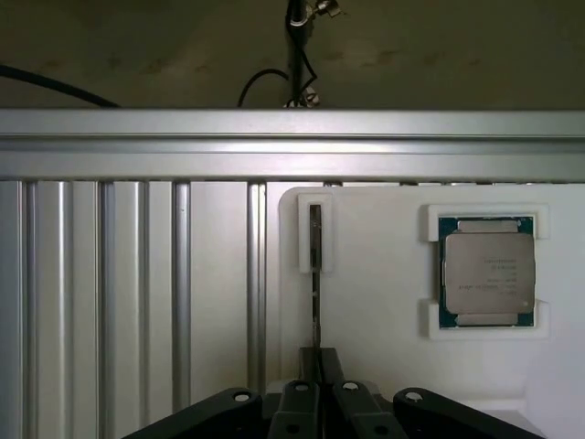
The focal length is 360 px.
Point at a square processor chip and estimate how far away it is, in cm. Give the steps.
Pixel: (488, 270)
Edge pixels: (486, 218), (487, 326)
Span in the image = √((487 - 486)² + (326 - 218)²) = 108 px
True span ≈ 5.1 cm
Depth = focal length · true span / span in the image = 360 · 5.1 / 108 = 17.0 cm
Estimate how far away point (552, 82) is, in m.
1.063
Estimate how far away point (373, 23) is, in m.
1.068
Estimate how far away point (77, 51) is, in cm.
106.3
